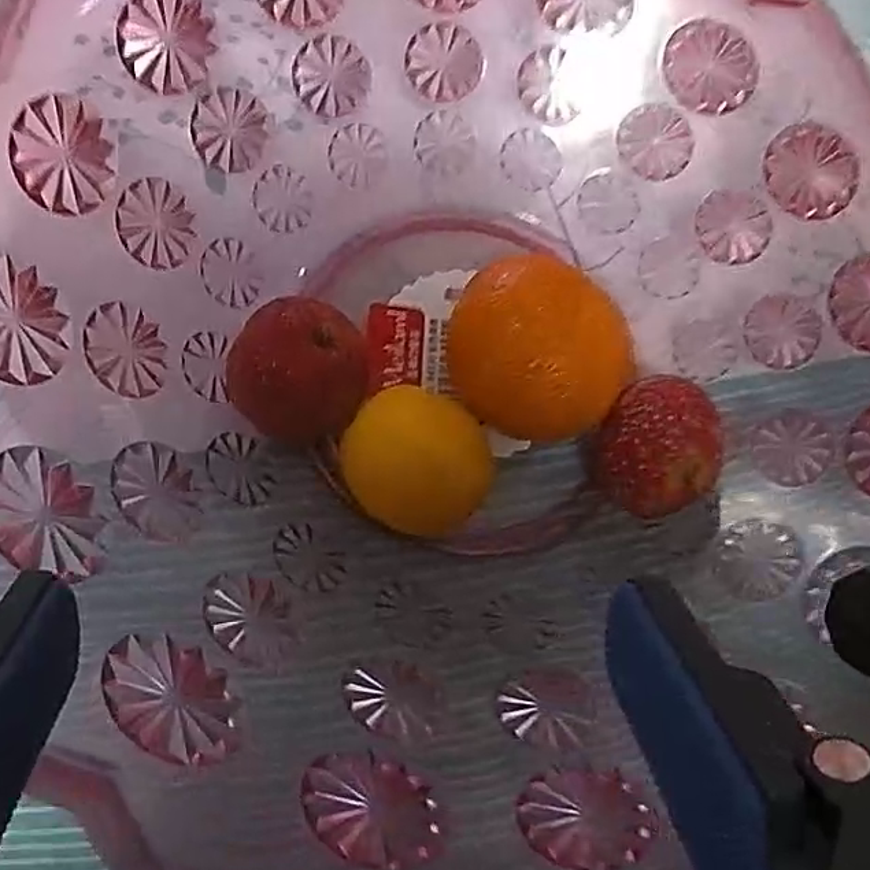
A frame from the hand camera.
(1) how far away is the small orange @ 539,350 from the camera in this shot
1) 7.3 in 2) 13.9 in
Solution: 1
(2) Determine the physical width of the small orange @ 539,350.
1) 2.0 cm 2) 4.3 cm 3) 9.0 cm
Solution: 2
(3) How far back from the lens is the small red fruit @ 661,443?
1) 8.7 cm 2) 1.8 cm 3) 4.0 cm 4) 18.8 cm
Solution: 4
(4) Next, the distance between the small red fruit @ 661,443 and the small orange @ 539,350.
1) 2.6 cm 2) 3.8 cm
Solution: 2
